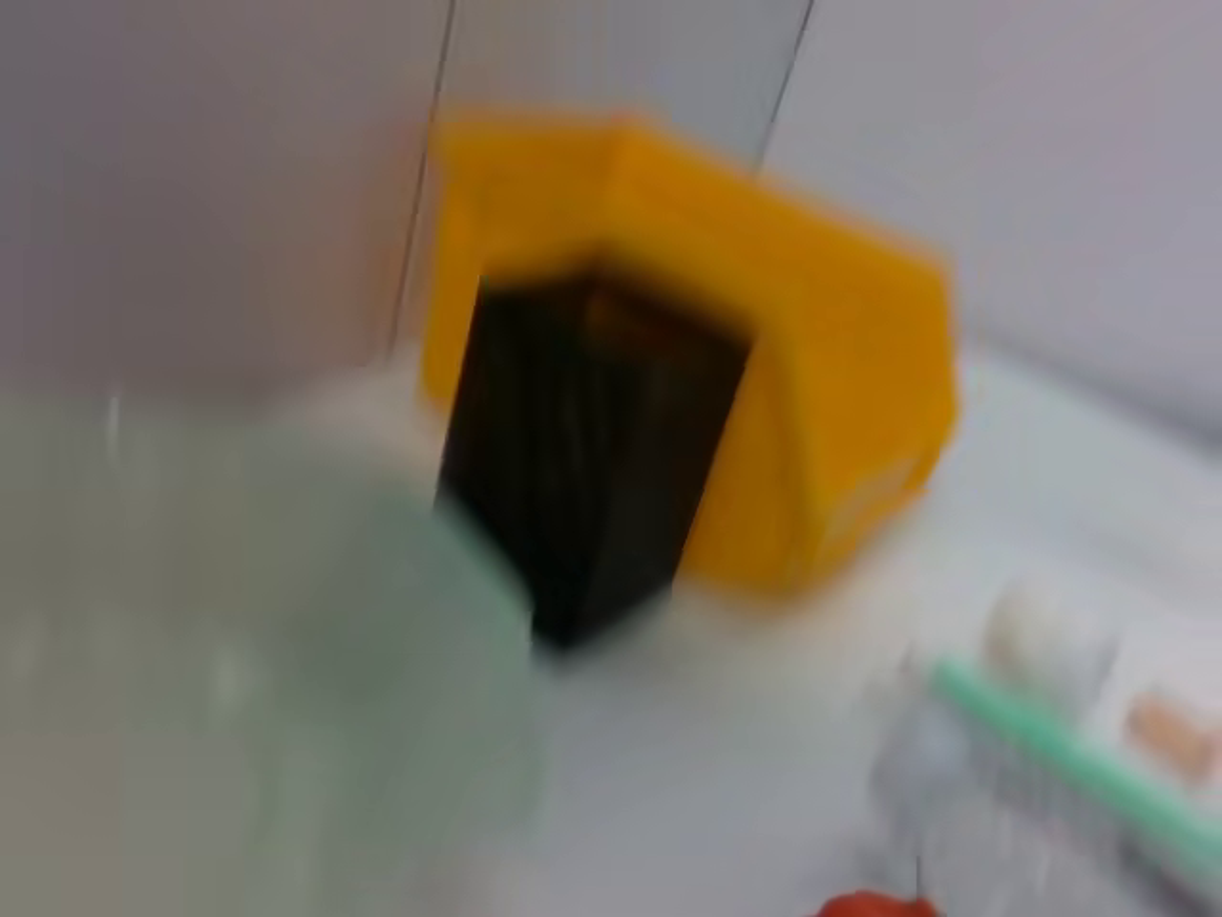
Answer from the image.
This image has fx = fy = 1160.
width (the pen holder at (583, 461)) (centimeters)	9.8
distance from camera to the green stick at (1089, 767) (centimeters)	41.7
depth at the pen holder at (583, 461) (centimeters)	38.0
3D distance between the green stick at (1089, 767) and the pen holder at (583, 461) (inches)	8.4
